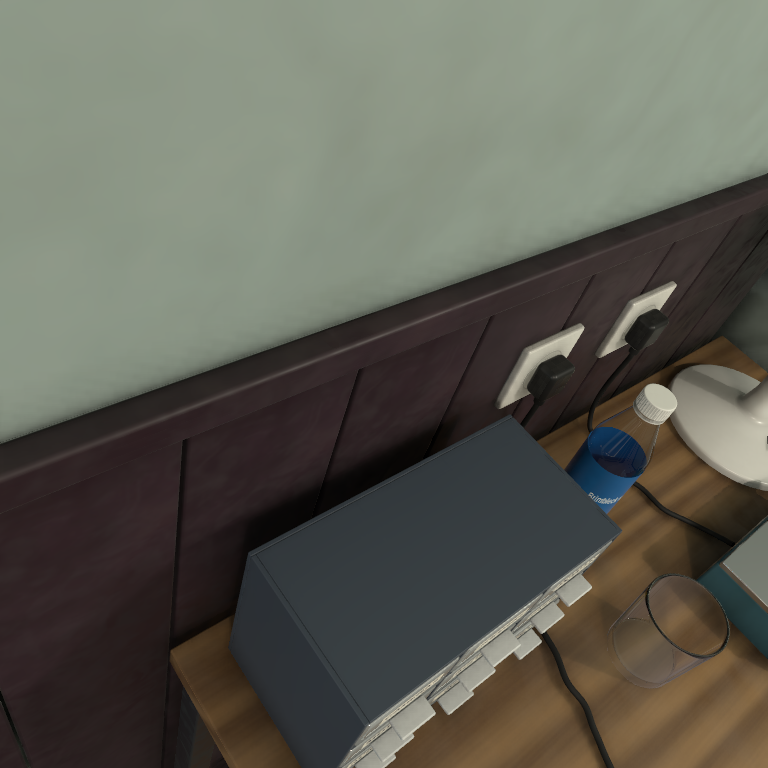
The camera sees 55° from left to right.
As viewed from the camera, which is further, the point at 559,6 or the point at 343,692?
the point at 343,692

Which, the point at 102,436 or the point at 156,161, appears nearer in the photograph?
the point at 156,161

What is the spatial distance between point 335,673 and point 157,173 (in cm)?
32.8

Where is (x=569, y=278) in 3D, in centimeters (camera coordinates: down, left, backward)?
(-8.7, -15.2, -59.9)

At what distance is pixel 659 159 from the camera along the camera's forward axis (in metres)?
0.598

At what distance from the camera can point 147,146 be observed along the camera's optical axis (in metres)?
0.291

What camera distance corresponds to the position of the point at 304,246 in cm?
39.5

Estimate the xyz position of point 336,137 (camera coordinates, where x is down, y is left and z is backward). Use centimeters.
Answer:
(-11.9, 2.3, -35.2)

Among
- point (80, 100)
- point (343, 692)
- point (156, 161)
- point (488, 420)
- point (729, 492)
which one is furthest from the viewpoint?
point (729, 492)

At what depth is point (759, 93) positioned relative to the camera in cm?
62.9

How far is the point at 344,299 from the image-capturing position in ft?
1.496

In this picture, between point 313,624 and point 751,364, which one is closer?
point 313,624

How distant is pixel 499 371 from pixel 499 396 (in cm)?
4.7

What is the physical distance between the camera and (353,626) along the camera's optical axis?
0.495m

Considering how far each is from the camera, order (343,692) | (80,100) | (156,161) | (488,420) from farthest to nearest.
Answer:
1. (488,420)
2. (343,692)
3. (156,161)
4. (80,100)

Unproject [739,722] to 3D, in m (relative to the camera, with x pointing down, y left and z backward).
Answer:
(0.327, -0.343, -0.705)

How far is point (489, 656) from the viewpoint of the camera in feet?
1.798

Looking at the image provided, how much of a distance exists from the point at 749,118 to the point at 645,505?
17.09 inches

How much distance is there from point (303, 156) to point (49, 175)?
11.8 centimetres

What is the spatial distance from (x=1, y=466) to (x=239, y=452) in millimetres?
160

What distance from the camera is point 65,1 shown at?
0.234 m

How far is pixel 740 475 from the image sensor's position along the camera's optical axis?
35.96 inches

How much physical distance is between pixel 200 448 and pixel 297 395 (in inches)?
2.77
